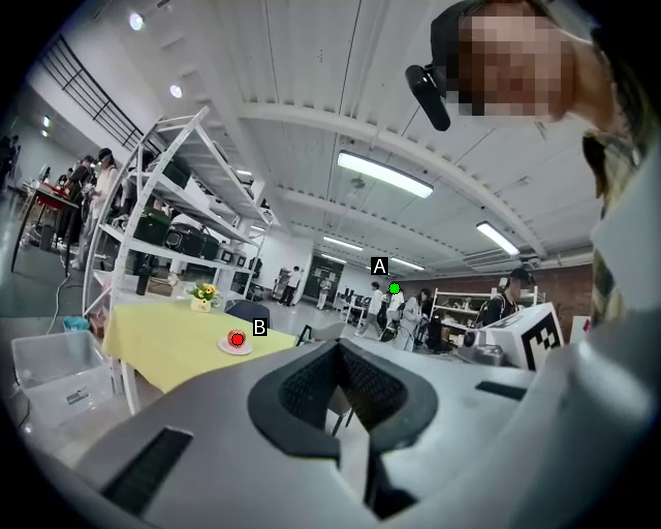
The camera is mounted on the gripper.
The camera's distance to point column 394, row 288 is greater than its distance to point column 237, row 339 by 4.7 m.
